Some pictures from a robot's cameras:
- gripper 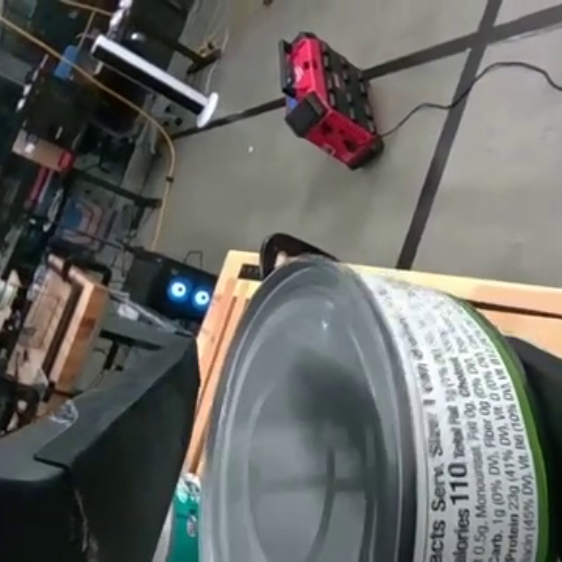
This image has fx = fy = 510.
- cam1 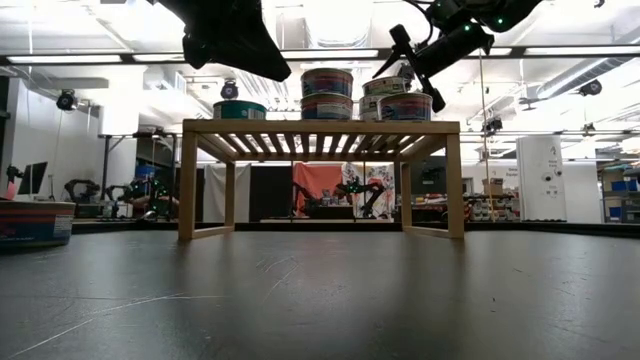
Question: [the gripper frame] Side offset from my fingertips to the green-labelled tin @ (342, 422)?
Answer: 0.5 cm to the left

